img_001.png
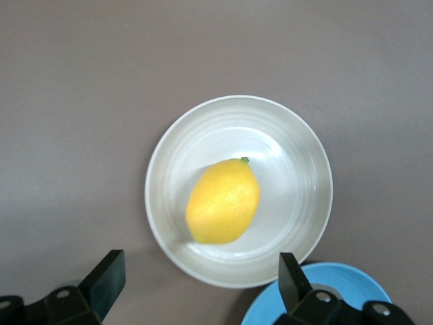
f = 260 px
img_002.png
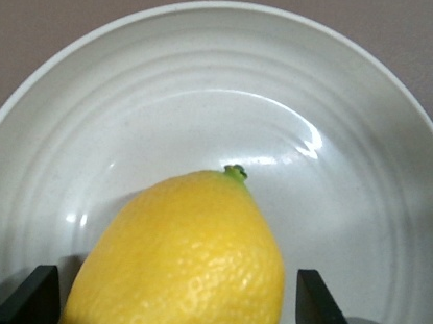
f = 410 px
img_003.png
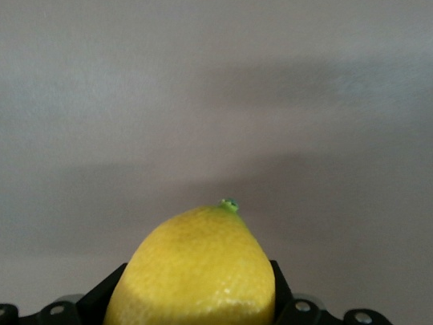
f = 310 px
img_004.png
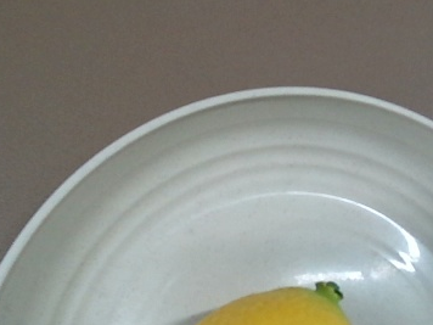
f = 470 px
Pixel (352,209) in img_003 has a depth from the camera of 26.6 centimeters.
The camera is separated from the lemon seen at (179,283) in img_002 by 10.6 centimeters.
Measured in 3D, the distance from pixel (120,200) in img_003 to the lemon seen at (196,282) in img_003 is 17.4 centimeters.
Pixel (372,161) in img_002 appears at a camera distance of 17.6 centimeters.
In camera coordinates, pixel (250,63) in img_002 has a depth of 16.6 centimeters.
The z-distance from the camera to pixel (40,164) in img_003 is 25.2 centimeters.
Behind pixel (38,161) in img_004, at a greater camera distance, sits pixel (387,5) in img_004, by 2.9 centimeters.
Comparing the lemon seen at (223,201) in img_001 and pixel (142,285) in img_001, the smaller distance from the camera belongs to the lemon seen at (223,201) in img_001.
